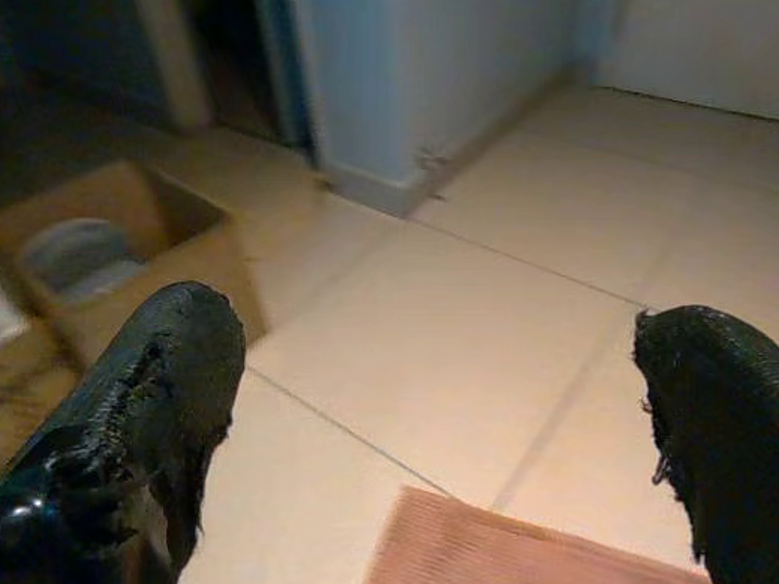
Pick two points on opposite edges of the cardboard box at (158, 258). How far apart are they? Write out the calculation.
True size ≈ 31.7 cm
Endpoints: (28, 295), (239, 237)
Size in the image = √((239 - 28)² + (295 - 237)²) = 219 px
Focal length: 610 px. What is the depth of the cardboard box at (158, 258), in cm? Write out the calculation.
Distance = focal length · true size / size in the image = 610 · 31.7 / 219 = 88.3 cm
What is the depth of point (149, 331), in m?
0.078
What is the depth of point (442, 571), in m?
0.774
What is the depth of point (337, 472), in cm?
89.2
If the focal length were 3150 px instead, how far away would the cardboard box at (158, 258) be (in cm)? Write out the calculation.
Distance = focal length · true size / size in the image = 3150 · 31.7 / 219 = 456.0 cm
